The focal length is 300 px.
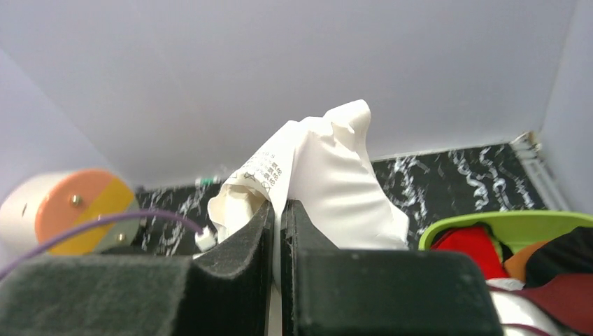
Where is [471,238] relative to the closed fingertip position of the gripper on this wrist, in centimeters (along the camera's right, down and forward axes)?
(29.8, 9.4, 34.9)

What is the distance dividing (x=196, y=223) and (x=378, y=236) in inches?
28.02

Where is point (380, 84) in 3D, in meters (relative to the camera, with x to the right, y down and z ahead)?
(0.186, -0.193, 0.672)

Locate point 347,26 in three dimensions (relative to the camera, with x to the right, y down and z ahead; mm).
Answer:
(100, -288, 603)

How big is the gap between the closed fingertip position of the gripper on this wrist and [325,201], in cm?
2.5

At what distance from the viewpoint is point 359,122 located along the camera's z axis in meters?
0.184

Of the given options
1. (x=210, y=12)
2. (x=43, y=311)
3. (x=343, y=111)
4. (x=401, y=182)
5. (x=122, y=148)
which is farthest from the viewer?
(x=122, y=148)

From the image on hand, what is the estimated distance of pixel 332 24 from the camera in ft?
1.983

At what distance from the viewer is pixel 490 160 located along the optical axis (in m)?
0.672

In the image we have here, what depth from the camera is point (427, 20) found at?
57.4 centimetres

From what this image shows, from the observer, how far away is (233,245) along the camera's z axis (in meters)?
0.087

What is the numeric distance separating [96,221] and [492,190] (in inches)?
34.24

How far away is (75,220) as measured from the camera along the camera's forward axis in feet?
2.219

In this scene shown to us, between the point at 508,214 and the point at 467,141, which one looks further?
the point at 467,141

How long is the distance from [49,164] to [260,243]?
0.963 m

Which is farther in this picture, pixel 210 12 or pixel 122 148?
pixel 122 148

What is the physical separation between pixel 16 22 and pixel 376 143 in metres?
0.893

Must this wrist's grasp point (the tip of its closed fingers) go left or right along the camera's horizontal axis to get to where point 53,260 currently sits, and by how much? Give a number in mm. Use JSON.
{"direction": "left", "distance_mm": 19}

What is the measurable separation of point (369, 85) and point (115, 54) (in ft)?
1.978

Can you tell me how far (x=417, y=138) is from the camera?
0.752 meters

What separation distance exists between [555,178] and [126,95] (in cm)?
100.9

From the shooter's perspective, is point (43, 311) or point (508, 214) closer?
point (43, 311)

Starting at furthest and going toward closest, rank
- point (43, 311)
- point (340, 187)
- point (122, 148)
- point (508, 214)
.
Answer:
point (122, 148)
point (508, 214)
point (340, 187)
point (43, 311)

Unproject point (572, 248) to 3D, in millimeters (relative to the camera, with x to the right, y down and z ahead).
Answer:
(389, 110, 424)

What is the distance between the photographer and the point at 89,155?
35.63 inches

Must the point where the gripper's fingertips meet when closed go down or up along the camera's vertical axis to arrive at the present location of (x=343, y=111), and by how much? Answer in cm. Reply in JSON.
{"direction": "up", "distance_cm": 5.3}

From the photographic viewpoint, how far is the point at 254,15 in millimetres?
614
